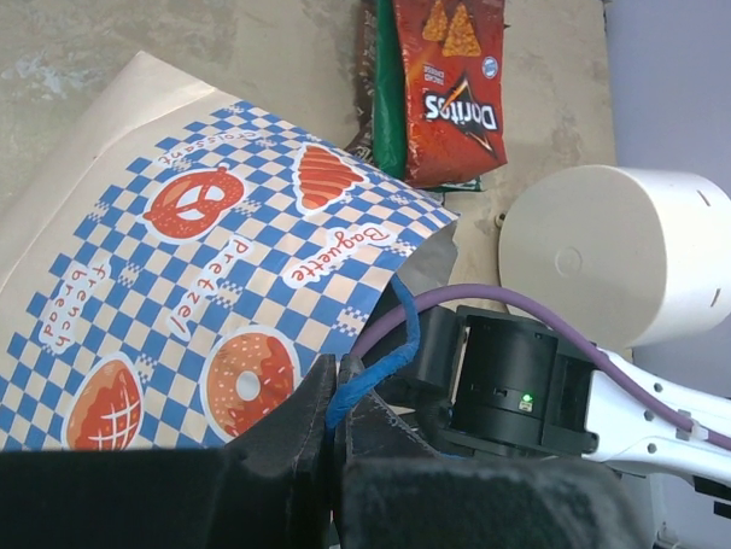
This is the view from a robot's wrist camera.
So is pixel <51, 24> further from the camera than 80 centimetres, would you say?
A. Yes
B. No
B
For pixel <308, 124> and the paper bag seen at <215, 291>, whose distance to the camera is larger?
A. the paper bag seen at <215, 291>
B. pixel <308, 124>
B
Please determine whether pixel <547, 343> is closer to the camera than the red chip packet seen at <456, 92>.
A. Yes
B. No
A
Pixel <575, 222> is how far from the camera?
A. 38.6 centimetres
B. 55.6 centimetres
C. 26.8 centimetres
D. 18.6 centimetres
B
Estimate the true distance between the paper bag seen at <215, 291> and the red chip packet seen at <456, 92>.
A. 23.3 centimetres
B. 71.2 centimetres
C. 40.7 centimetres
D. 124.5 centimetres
C
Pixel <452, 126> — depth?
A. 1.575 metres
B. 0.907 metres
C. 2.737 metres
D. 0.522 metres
D
